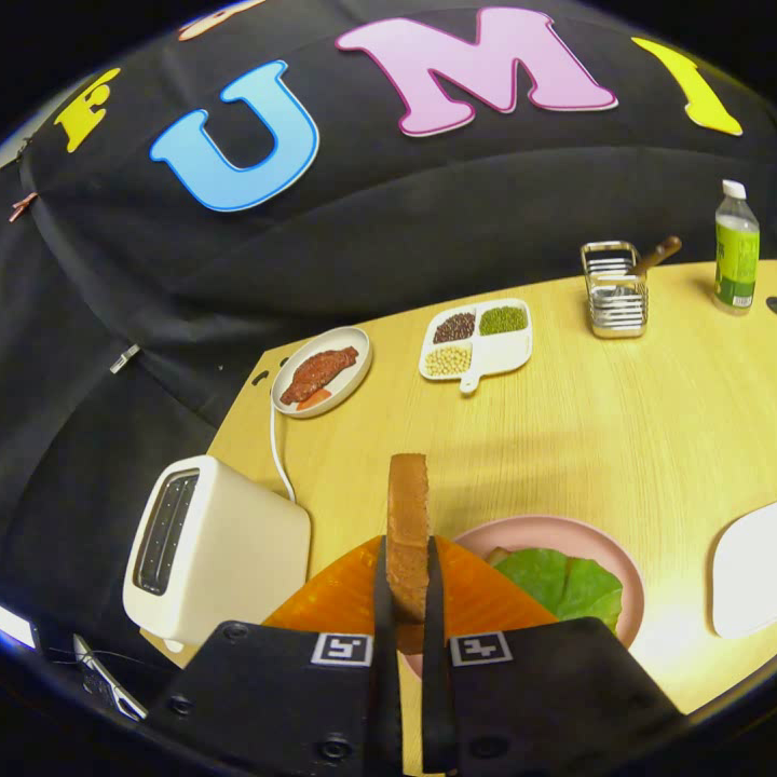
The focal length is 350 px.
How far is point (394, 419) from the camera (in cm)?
46.2
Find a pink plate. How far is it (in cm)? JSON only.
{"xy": [516, 532], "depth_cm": 27.1}
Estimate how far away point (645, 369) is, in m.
0.347
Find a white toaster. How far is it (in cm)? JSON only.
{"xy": [218, 548], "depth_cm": 24.0}
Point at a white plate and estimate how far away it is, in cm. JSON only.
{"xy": [343, 336], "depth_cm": 63.3}
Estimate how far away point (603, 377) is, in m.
0.368
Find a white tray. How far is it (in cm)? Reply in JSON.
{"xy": [502, 352], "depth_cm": 43.9}
